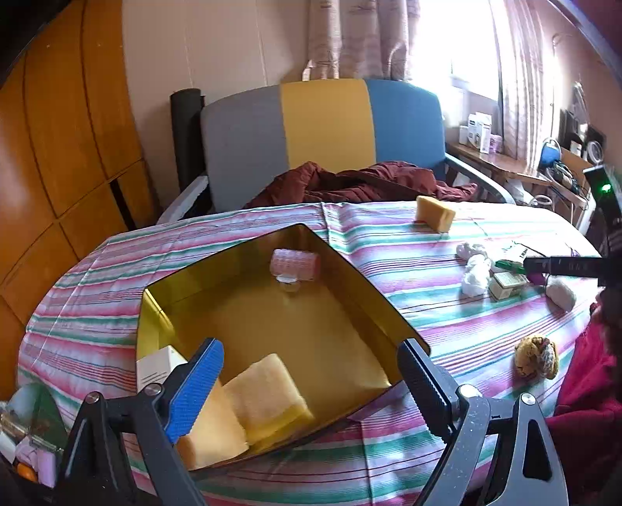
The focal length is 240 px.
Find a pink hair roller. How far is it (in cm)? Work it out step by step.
Pixel: (296, 263)
Edge pixels: (270, 262), (319, 267)
Size in pixels = √((319 − 270)² + (267 − 262)²) = 49 px
True size ≈ 7.0 cm
Depth = focal length × true size ÷ size in pixels = 240 × 7.0 ÷ 49 = 34.3 cm
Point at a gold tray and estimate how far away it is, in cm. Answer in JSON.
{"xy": [373, 296], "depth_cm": 25.8}
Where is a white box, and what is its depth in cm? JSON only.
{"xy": [156, 366], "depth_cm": 19.5}
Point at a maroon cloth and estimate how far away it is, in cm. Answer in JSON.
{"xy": [366, 183], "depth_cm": 62.2}
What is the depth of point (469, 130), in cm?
99.8
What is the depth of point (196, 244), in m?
0.470
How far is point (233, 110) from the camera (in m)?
0.836
